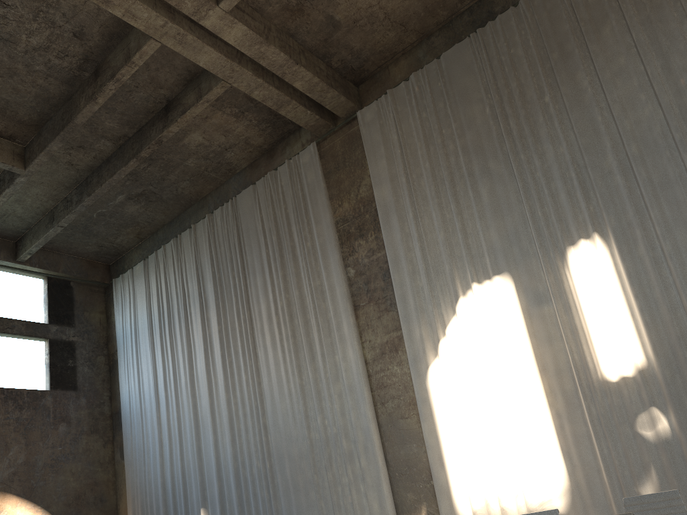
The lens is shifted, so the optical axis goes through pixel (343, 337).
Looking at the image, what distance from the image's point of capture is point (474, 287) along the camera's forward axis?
9326 mm

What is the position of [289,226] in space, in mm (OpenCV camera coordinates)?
(-1121, -2303, 12243)

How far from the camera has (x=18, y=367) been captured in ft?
126

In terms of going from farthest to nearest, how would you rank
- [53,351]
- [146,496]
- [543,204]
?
[53,351] → [146,496] → [543,204]

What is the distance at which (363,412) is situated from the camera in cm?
1040

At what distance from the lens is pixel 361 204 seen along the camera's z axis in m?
11.3

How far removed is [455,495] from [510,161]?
17.4 feet

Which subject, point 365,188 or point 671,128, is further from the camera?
point 365,188

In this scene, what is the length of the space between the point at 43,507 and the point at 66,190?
24.0ft

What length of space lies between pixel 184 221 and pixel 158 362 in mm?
3601

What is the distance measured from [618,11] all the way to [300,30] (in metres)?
5.04

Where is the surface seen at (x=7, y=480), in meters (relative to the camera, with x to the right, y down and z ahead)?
(-7.58, 3.24, 13.31)

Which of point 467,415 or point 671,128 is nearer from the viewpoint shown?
point 671,128

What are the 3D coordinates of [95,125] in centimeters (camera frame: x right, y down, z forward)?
(-483, -414, 1150)

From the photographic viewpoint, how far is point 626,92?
27.3 feet

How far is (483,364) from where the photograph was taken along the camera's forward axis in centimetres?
917

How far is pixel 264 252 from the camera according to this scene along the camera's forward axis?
12603 mm

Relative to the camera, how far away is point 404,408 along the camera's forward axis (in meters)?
10.1

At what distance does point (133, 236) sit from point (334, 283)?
716 centimetres

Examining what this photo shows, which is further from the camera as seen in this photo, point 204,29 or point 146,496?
point 146,496

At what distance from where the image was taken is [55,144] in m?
11.0

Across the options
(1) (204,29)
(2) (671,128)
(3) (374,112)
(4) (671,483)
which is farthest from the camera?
(3) (374,112)

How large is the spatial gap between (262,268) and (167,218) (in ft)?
13.5
